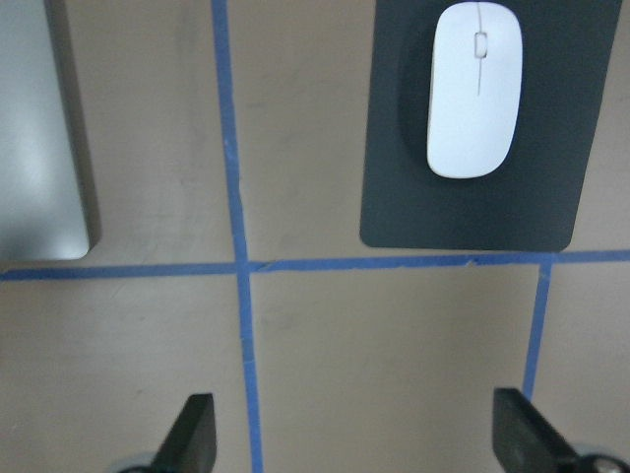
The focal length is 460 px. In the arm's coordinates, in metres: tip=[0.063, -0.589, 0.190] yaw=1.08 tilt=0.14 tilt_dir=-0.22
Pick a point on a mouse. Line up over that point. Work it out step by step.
Mouse: pixel (473, 88)
Going straight down, the gripper lands at: (323, 251)
Offset right in the picture ≈ 0.098 m
Offset up in the picture ≈ 0.114 m
Picture right, in the arm's axes = (cos(yaw), sin(yaw)) = (cos(1.08), sin(1.08)) = (0.471, 0.882)
Picture up, in the arm's axes = (-sin(yaw), cos(yaw)) = (-0.882, 0.471)
Move = offset right * picture right + offset up * picture up = 0.098 * (0.471, 0.882) + 0.114 * (-0.882, 0.471) = (-0.054, 0.140) m
Target = tip + move = (0.063, -0.589) + (-0.054, 0.140) = (0.009, -0.449) m
Length of the move = sqrt((-0.054)^2 + 0.140^2) = 0.150 m
Lined up before the move (within 0.02 m)? 0.150 >= 0.02, so no
